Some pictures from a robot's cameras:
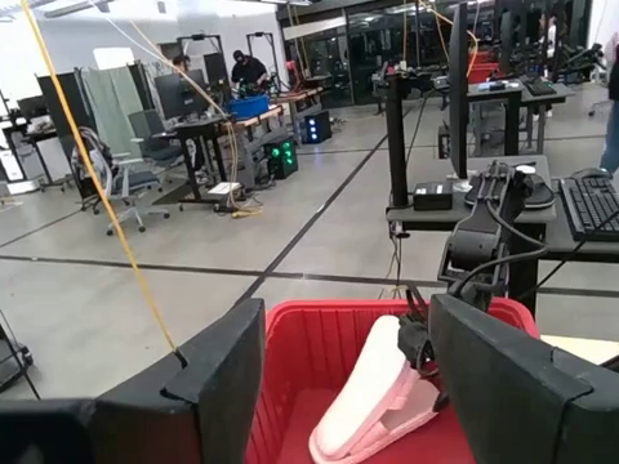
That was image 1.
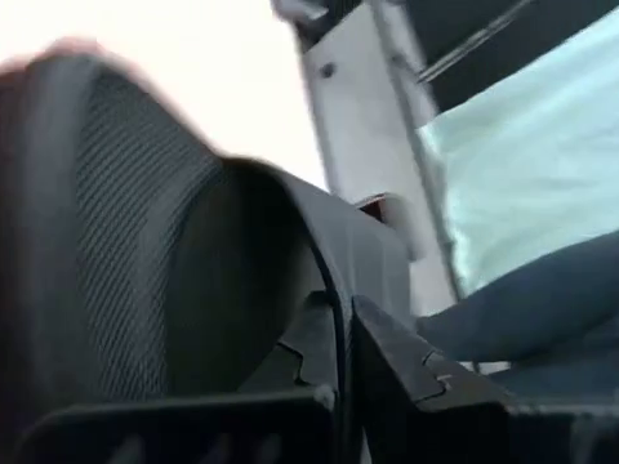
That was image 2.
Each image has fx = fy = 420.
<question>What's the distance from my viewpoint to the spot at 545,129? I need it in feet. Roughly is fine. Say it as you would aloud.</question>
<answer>Six feet.</answer>
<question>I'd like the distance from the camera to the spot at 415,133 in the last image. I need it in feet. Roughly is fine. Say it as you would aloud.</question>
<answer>Eight feet.</answer>
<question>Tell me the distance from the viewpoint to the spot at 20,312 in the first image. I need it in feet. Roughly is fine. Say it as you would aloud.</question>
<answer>Ten feet.</answer>
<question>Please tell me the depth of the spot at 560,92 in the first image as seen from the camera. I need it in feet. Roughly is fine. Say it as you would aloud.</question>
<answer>Eleven feet.</answer>
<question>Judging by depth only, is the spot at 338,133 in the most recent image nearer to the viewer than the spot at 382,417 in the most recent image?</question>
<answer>No.</answer>
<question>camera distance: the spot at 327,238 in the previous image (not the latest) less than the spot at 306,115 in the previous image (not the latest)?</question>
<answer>Yes.</answer>
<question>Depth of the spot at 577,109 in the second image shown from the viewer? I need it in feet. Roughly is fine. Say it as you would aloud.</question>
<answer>Five feet.</answer>
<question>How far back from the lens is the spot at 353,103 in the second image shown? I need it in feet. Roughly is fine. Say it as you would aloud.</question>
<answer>Seven feet.</answer>
